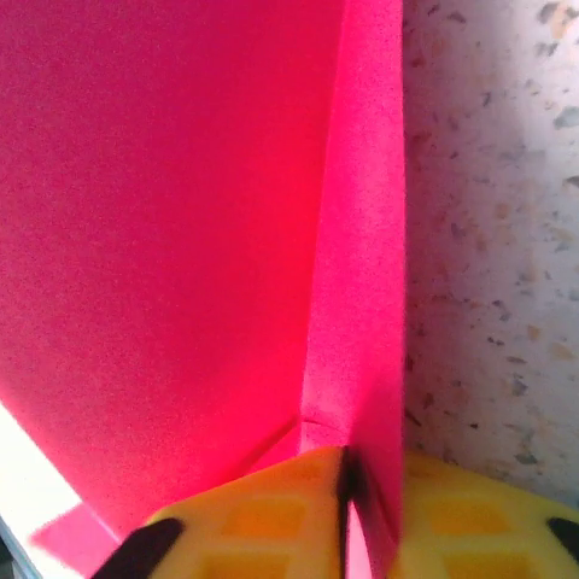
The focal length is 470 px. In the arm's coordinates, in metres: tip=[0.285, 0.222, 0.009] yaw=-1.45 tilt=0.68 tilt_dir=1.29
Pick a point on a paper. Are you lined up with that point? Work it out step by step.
Paper: pixel (187, 163)
Where the gripper would land if lowered straight down: (363, 469)
Offset right in the image ≈ -0.024 m
Offset up in the image ≈ 0.058 m
Image right, in the arm's axes = (cos(yaw), sin(yaw)) = (cos(-1.45), sin(-1.45)) = (0.121, -0.993)
Image up, in the arm's axes = (-sin(yaw), cos(yaw)) = (0.993, 0.121)
Move = offset right * image right + offset up * image up = -0.024 * (0.121, -0.993) + 0.058 * (0.993, 0.121) = (0.055, 0.031) m
Target = tip + move = (0.285, 0.222) + (0.055, 0.031) = (0.340, 0.253) m
Length of the move = sqrt(0.055^2 + 0.031^2) = 0.063 m
Lined up (within 0.02 m)? 0.063 >= 0.02, so no
